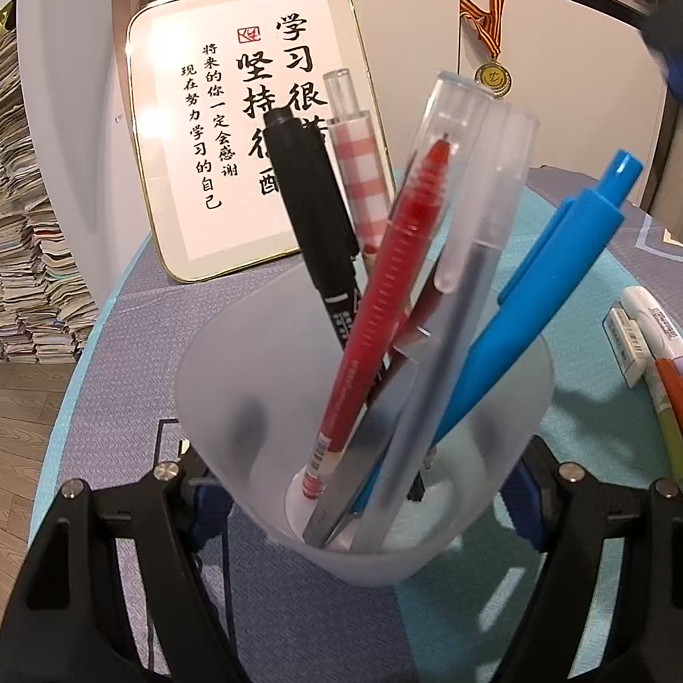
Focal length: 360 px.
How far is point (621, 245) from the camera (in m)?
0.280
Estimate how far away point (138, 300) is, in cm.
22.2
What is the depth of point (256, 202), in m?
0.241
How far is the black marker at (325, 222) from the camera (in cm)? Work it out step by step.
Actual size ≈ 1.2 cm
Endpoints: (294, 233), (348, 215)
Size in pixels = sqrt((348 - 294)^2 + (233 - 215)^2) = 57 px
Distance from the camera = focal length * actual size / size in pixels = 360 * 1.2 / 57 = 7.6 cm
